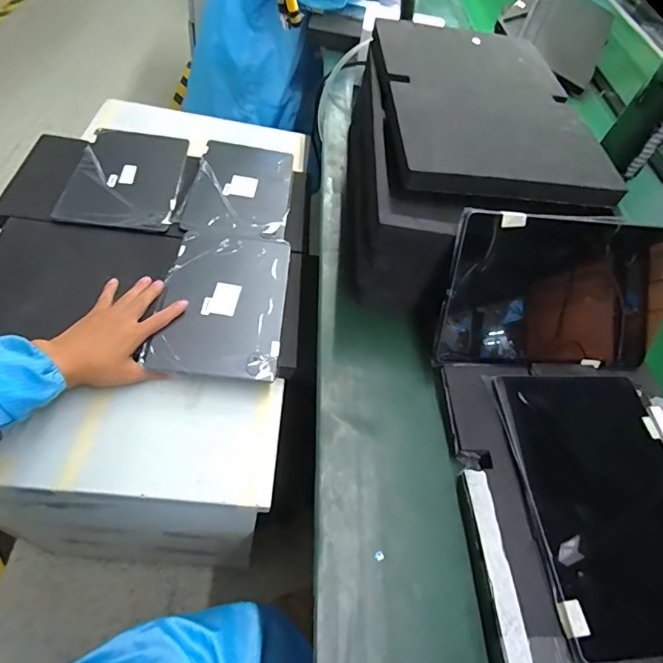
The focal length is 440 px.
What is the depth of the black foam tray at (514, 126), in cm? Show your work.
Endpoints: (390, 152), (618, 173)
Physical size ≈ 30.7 cm
Apparent size = √((618 − 390)² + (173 − 152)²) = 229 px
Depth = focal length × physical size / apparent size = 440 × 30.7 / 229 = 59.0 cm
